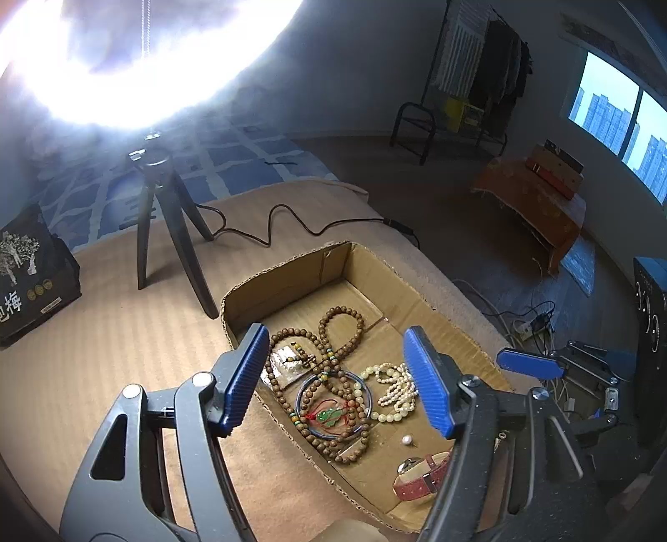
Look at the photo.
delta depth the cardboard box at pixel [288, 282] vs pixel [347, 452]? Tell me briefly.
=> Depth difference is 84 mm.
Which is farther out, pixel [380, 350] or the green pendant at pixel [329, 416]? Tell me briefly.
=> Pixel [380, 350] is further away.
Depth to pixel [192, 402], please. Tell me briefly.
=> The camera is 60 mm from pixel [192, 402].
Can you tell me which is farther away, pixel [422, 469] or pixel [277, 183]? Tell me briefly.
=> It's pixel [277, 183].
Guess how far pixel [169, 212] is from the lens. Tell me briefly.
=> I'd say 206 mm.
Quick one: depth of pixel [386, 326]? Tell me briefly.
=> Around 285 mm.
